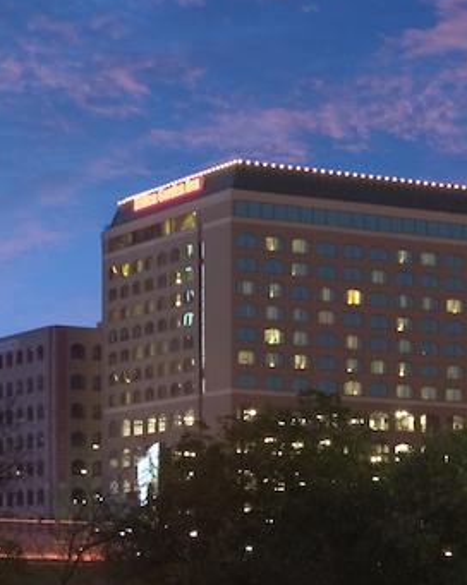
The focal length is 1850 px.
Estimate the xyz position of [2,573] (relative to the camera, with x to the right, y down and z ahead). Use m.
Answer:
(-7.41, 9.04, 59.95)

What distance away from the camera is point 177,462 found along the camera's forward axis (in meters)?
66.5

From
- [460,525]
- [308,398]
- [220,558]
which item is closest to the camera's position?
[460,525]

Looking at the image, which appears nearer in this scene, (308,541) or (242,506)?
(308,541)

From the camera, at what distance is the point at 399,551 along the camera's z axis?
46723 mm

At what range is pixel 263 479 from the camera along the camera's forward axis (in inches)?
2319

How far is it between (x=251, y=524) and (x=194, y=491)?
27.1 feet

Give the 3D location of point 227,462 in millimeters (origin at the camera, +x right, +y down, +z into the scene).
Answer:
(-195, 5697, 62135)

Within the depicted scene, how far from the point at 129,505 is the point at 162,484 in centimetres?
503

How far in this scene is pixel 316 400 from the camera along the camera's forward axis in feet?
204

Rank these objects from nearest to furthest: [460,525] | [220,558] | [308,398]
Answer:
[460,525] < [220,558] < [308,398]

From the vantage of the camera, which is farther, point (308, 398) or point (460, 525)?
point (308, 398)

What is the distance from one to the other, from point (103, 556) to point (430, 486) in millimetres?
27978

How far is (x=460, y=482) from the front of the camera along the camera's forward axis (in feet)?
148

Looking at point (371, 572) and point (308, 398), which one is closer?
point (371, 572)

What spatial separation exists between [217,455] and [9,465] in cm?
1136

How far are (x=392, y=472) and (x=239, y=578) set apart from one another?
18.4 feet

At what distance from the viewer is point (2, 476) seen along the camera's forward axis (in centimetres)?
5266

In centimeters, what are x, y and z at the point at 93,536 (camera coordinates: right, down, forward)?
(-525, 916, 6998)

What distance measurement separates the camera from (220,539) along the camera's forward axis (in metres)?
54.7

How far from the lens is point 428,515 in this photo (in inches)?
1816

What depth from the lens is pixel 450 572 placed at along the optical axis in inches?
1752

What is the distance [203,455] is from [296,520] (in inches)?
578
